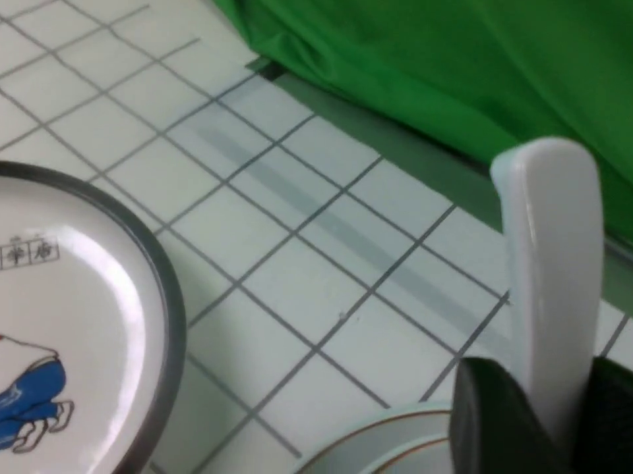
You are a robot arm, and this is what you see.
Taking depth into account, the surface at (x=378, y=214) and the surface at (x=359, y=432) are 0.12 meters apart.
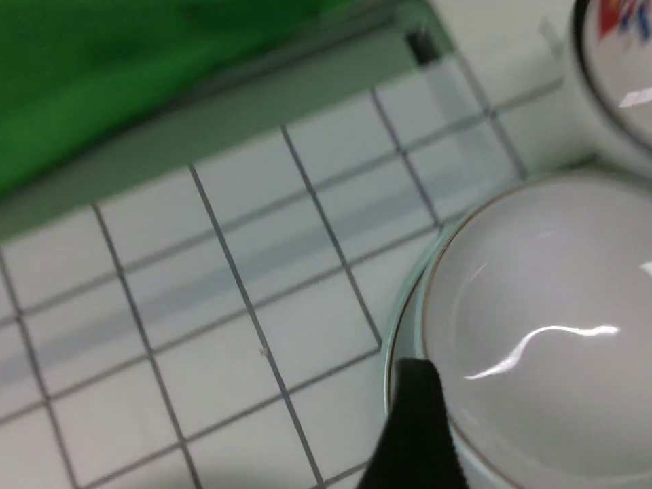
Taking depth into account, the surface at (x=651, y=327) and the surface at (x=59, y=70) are 0.26 meters apart.
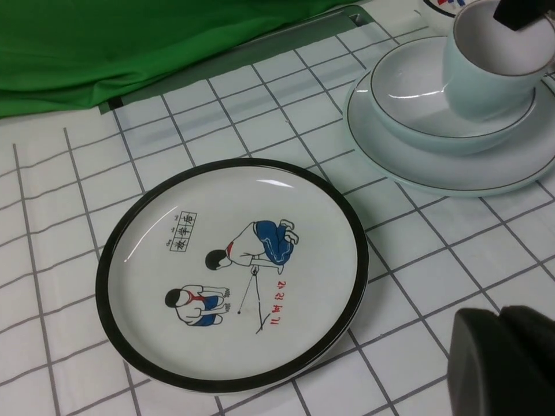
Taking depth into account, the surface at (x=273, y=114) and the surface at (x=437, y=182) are 0.16 meters apart.
